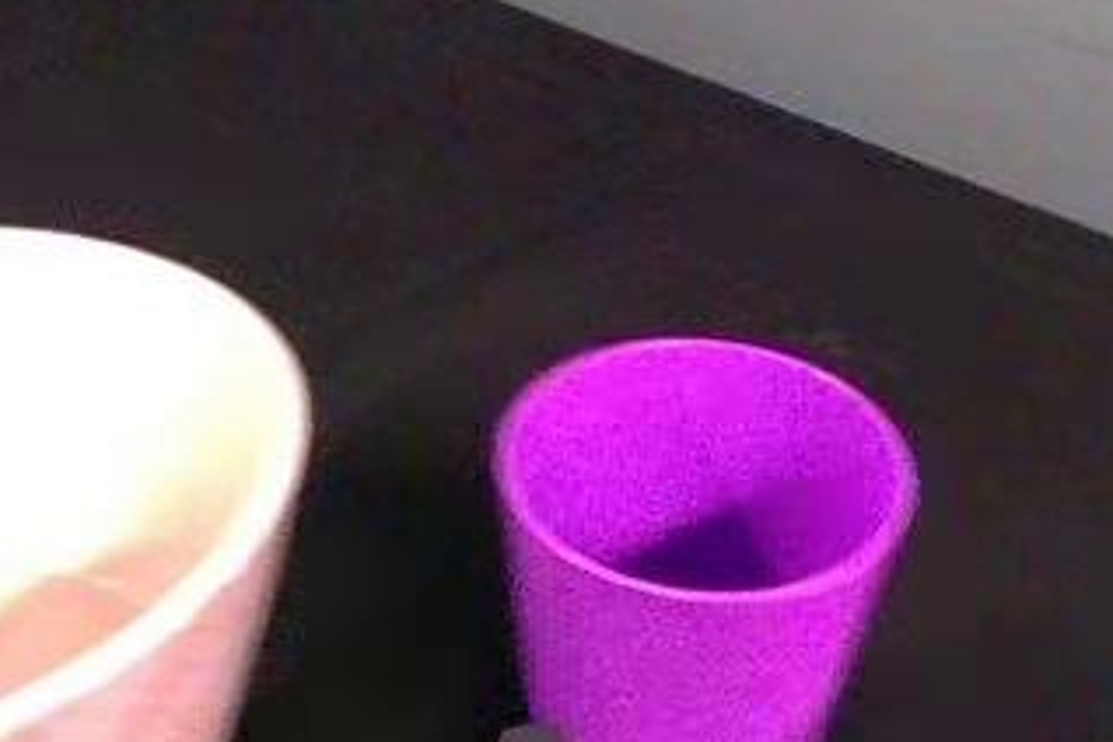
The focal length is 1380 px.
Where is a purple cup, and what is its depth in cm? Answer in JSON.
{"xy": [708, 498], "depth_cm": 24.9}
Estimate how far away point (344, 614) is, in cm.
29.5
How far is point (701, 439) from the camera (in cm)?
24.4
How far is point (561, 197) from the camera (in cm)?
44.9
